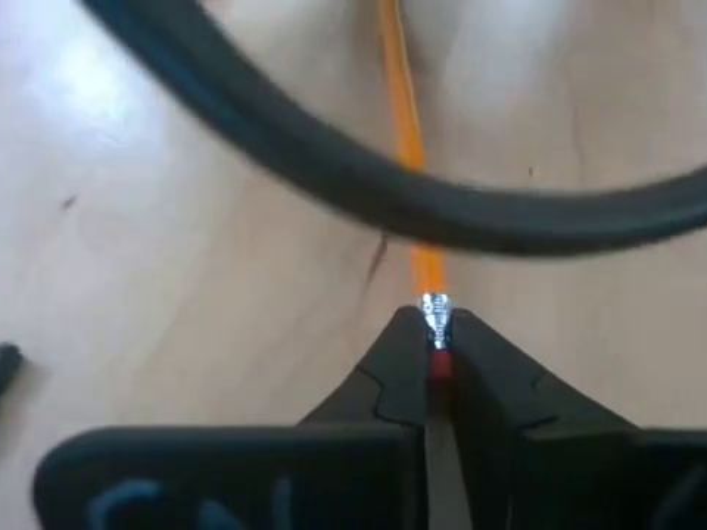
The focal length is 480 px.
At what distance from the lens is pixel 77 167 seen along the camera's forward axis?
14.8 cm

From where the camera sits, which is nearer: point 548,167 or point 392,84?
point 548,167

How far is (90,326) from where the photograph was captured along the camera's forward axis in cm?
11.5

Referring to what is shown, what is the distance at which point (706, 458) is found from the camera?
3.3 cm

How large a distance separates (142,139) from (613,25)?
18.9 cm

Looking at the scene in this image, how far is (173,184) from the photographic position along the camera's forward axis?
143 millimetres

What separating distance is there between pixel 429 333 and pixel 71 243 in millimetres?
96

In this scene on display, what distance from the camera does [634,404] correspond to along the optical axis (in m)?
0.099

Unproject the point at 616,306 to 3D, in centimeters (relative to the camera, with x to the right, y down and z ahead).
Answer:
(6.5, 1.0, 11.4)

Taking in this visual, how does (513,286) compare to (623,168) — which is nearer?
(513,286)

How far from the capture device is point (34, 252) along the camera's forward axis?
128 millimetres

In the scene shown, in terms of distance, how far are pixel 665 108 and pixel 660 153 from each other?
2.7 centimetres

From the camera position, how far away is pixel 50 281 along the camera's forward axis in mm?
122

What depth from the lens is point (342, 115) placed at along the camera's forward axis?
0.508 feet

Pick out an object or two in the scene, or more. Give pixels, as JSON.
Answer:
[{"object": "thick black cable", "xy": [417, 186]}]

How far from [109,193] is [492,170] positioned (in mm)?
111

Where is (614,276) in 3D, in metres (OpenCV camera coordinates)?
(0.067, 0.003, 0.119)

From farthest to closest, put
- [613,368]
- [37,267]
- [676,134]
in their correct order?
1. [676,134]
2. [37,267]
3. [613,368]
